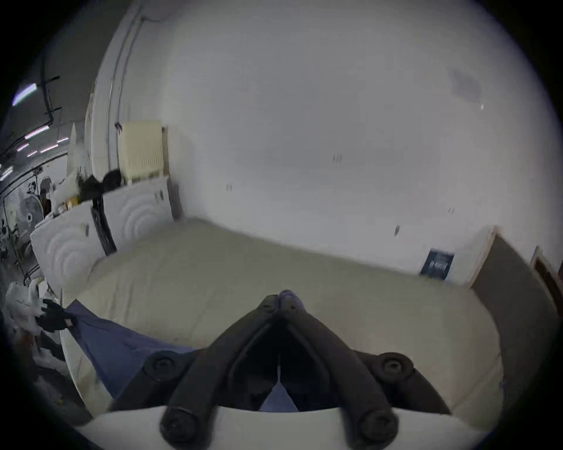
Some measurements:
1. From the surface at (423, 281), how far is the surface at (213, 321) in centimetres?
90.3 centimetres
2. Can you measure the surface at (267, 200) to the surface at (153, 204) in centimetres?
92.6 centimetres
3. Is the surface at (213, 321) less than 95 centimetres away from where the picture was taken?
yes
4. In this picture, how far from the camera is the surface at (267, 200) in centimetres?
91.9 centimetres
